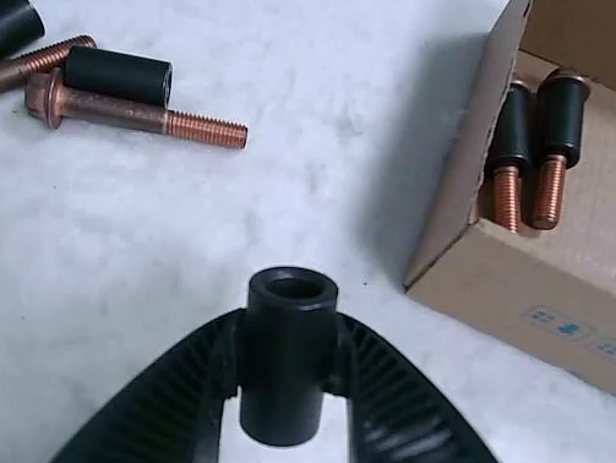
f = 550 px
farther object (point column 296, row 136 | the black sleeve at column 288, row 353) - Point column 296, row 136.
